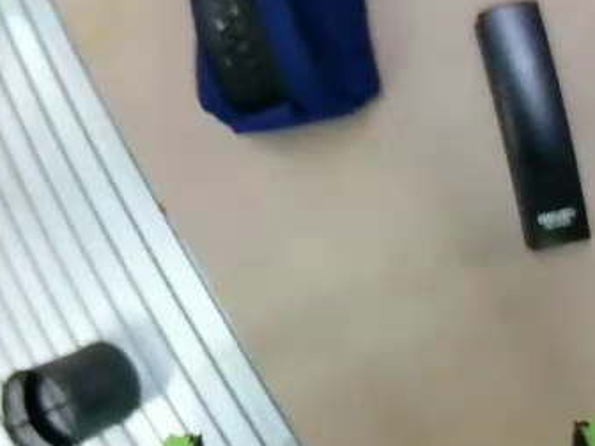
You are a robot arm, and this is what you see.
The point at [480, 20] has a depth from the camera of 27.4 cm.
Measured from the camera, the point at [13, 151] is 58.8 cm away.
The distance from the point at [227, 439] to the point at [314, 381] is 21.5 cm.
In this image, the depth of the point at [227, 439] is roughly 52.9 cm.
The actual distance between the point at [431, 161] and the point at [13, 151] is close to 43.5 cm.
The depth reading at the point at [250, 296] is 36.0 cm.
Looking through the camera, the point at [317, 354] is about 34.8 cm away.
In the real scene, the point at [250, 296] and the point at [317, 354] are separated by 5.0 cm, point to point.
